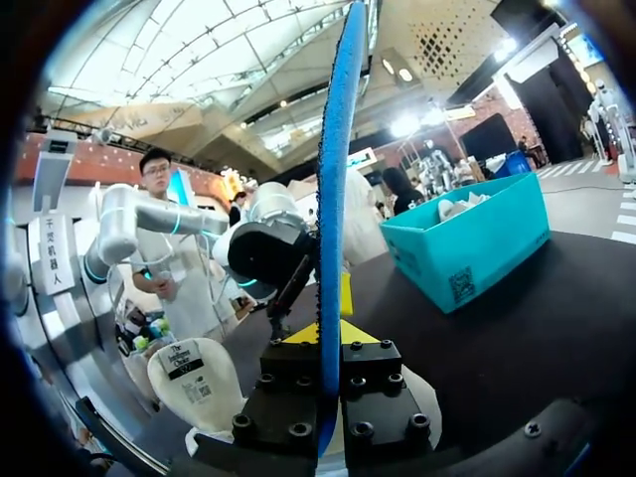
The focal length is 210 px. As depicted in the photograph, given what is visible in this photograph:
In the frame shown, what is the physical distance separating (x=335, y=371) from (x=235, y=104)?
6.128 metres

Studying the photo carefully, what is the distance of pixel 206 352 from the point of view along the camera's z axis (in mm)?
132

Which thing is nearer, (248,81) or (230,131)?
(248,81)

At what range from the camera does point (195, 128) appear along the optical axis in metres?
3.922

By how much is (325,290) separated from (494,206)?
32.3 centimetres

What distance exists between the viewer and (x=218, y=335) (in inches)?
32.10

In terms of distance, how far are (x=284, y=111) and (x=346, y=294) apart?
6.755m

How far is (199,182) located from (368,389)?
5.123 metres

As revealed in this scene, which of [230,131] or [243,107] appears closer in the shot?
[243,107]

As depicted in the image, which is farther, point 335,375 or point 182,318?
point 182,318

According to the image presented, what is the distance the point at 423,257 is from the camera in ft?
0.986

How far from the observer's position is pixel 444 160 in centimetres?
354.9

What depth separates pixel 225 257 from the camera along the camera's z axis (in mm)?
364

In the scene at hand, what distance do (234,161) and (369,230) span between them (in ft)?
20.541

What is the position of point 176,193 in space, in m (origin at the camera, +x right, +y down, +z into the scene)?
(-1.106, -0.364, 1.155)

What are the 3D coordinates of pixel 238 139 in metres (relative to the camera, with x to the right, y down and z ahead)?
(-2.816, -3.141, 5.259)

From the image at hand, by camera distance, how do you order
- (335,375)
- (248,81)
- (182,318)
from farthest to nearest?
1. (248,81)
2. (182,318)
3. (335,375)

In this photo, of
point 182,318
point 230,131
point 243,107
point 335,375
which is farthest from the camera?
point 230,131

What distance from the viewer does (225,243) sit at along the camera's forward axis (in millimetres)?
373

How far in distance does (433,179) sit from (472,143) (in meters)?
2.434

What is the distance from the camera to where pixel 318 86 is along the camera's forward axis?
489.6 centimetres

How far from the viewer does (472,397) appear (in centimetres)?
12.6

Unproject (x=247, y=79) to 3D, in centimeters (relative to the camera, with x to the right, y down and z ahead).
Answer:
(-205.9, -405.3, 362.3)
